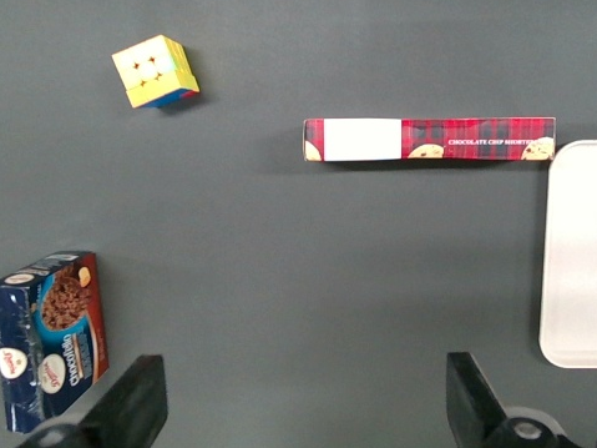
Prompt: From the wrist camera, does the coloured cube show up left or right of the gripper?
Response: left

Prompt: The coloured cube: still ahead of the fingertips after they advance 20 cm in the direction they face? Yes or no?
Response: yes

Prompt: Pick whichever of the red cookie box near (430,139) and the dark-blue cookie box near (45,336) is closer to the fingertips.
Response: the red cookie box

Prompt: Vertical offset of the coloured cube w.r.t. gripper axis, end-effector frame.
Response: up: 12.4 cm

